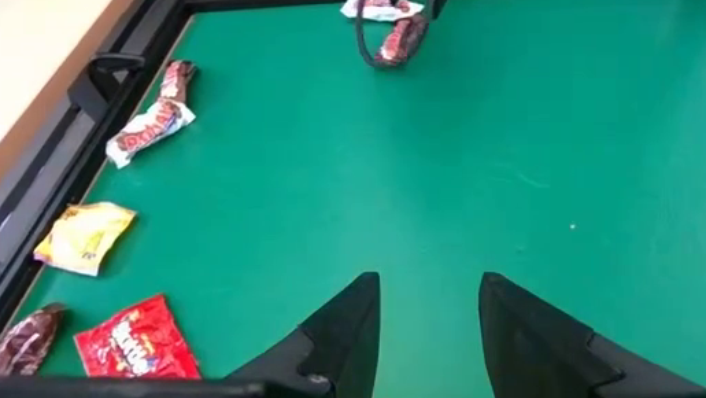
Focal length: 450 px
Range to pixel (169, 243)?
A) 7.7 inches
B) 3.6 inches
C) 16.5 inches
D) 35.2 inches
C

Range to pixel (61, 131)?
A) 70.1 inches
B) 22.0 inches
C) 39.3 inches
B

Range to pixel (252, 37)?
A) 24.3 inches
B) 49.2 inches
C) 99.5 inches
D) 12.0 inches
A

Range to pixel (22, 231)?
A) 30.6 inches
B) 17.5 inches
B

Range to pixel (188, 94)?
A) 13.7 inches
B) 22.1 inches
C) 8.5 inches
B

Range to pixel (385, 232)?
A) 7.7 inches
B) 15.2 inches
B

